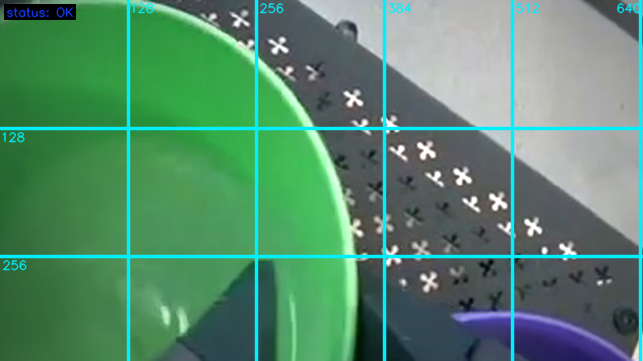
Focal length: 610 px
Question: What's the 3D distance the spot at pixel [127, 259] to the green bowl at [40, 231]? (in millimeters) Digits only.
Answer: 22

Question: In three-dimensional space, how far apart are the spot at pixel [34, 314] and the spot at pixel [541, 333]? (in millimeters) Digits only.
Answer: 123

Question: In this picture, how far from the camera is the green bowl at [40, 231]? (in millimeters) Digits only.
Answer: 136

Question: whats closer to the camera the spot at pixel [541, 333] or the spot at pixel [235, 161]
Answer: spot at pixel [235, 161]

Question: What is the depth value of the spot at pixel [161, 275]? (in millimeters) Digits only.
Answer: 134

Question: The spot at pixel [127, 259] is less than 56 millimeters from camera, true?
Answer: No.

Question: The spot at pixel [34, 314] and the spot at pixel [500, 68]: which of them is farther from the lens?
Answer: spot at pixel [500, 68]

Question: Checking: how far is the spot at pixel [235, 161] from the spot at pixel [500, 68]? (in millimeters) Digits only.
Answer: 1487

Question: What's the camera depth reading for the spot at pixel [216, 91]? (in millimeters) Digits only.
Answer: 118

